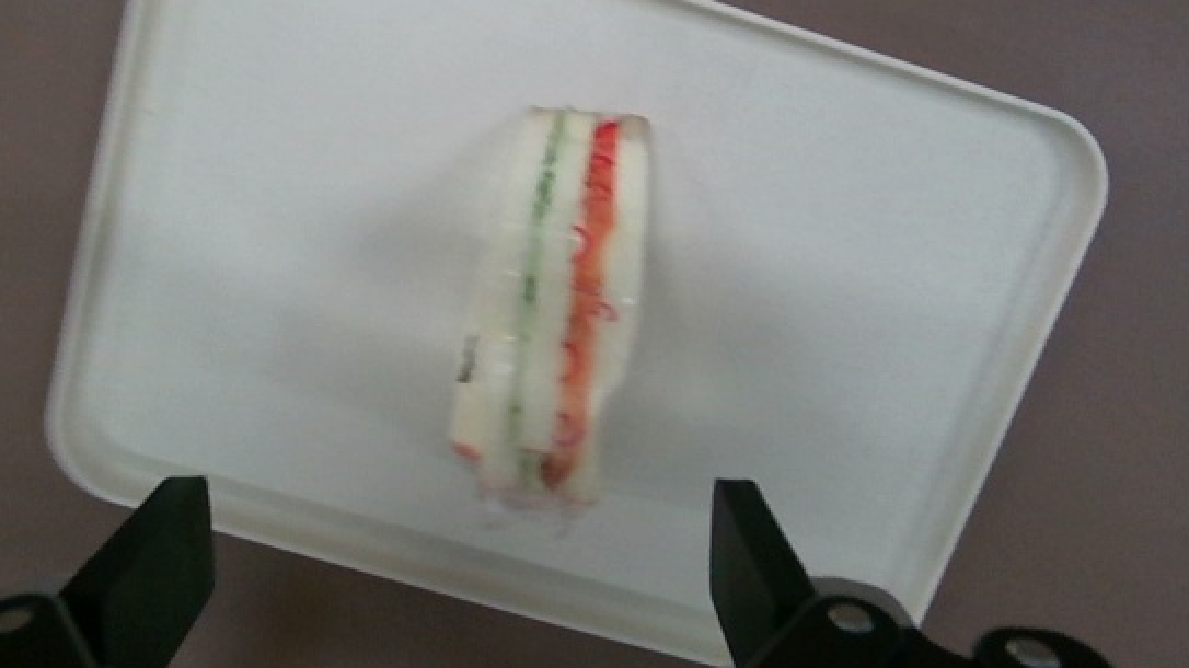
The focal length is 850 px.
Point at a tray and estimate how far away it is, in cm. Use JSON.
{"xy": [263, 77], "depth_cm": 32.9}
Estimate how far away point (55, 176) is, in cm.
34.1
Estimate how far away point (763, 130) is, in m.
0.329
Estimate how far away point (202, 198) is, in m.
0.339
